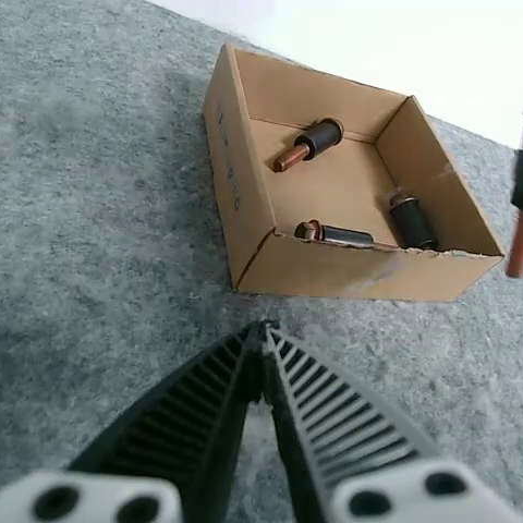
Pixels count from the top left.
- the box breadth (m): 0.16
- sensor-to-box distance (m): 0.27
